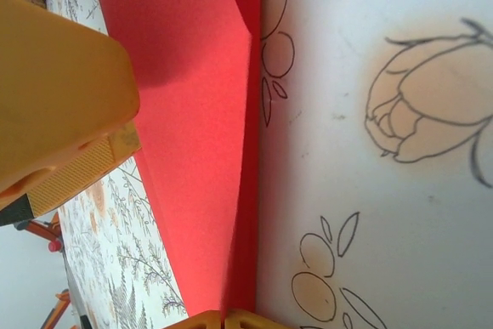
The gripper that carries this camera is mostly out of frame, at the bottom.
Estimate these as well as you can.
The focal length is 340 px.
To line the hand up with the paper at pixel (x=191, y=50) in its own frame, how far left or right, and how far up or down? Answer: 0.8 centimeters left; 6.9 centimeters up.
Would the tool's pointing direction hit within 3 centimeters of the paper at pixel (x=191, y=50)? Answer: No.
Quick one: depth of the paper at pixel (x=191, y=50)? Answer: 8.5 centimeters.
